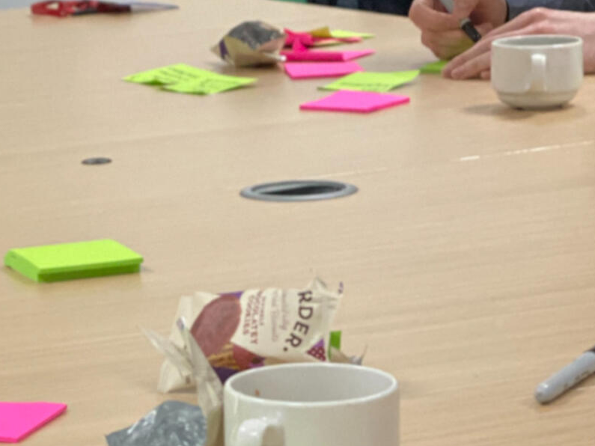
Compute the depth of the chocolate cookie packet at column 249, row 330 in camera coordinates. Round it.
1.4 m.
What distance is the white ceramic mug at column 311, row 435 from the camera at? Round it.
1.2 m.
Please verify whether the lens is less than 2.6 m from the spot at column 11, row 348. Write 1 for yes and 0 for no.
1
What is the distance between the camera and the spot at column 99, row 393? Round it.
1.5 m.
